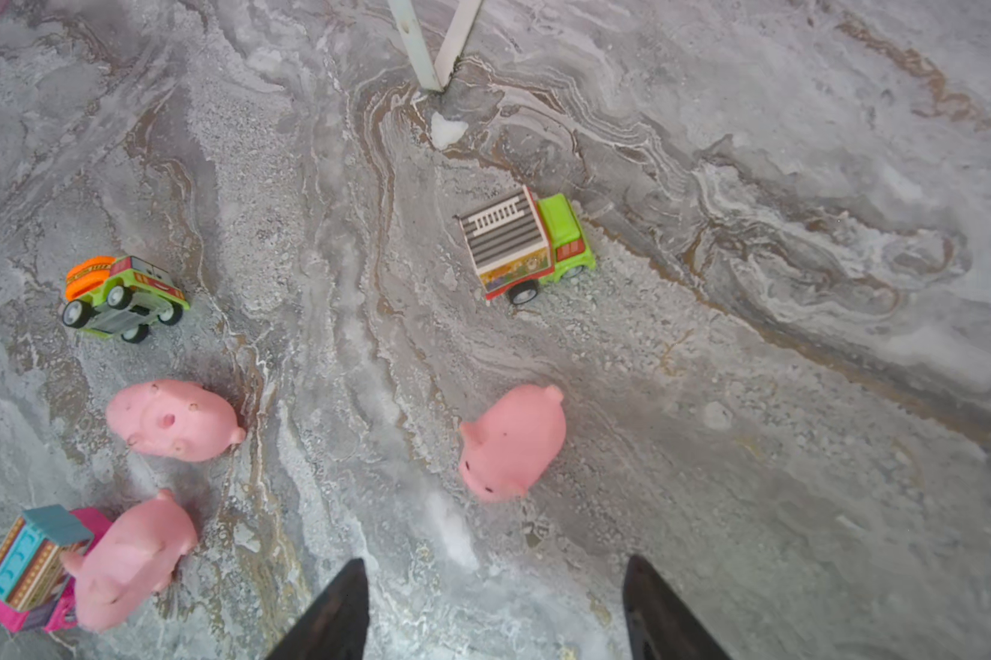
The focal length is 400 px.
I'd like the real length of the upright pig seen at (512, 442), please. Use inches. approx. 1.7 in
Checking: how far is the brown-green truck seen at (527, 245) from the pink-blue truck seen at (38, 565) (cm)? approx. 23.0 cm
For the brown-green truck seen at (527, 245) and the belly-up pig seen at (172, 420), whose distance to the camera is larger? the belly-up pig
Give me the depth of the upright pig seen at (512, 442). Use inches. approx. 5.8 in
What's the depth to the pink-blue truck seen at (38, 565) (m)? approx. 0.164 m
